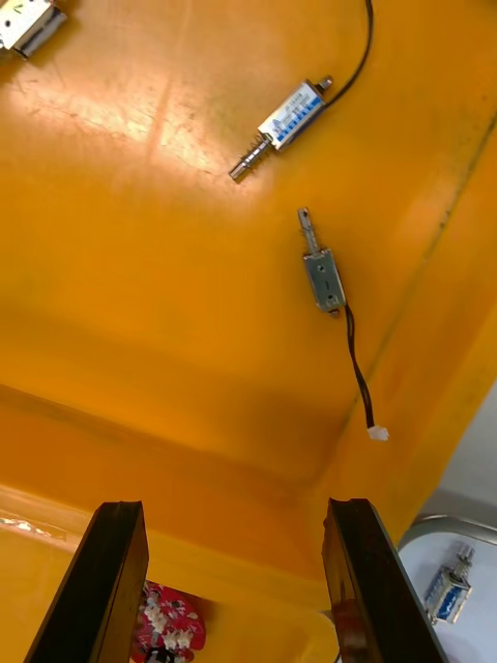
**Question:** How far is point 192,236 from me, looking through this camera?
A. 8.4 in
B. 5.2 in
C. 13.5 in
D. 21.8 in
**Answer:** A

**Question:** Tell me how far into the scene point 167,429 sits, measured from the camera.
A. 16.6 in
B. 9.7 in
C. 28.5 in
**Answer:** B

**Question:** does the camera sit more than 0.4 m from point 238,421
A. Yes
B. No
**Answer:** B

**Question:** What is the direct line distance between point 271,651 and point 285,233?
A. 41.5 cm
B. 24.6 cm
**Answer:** B

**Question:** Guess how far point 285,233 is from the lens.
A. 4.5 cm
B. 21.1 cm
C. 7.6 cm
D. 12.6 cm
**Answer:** B

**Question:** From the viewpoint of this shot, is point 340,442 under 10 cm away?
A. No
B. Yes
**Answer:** A

